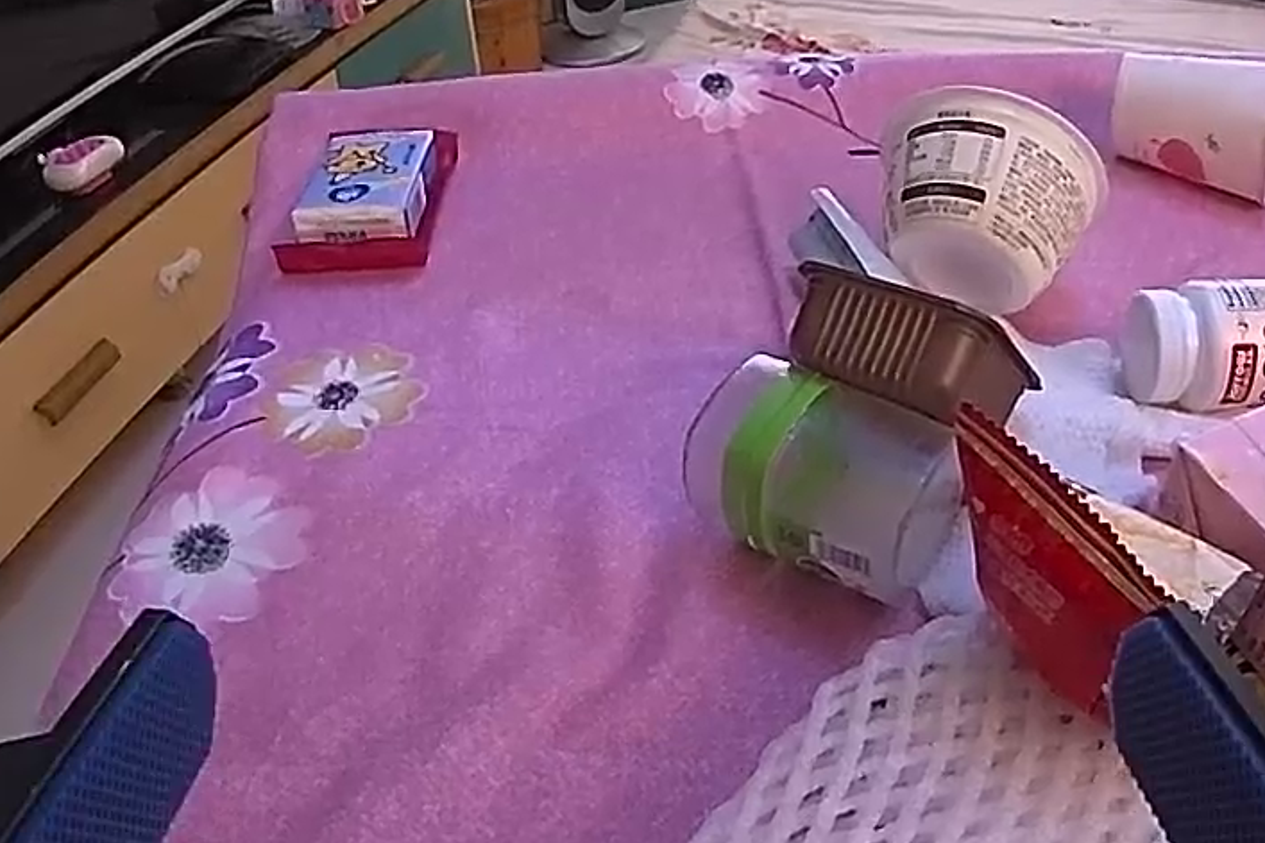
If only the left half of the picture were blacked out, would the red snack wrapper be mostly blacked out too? no
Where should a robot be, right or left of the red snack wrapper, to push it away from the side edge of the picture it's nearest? right
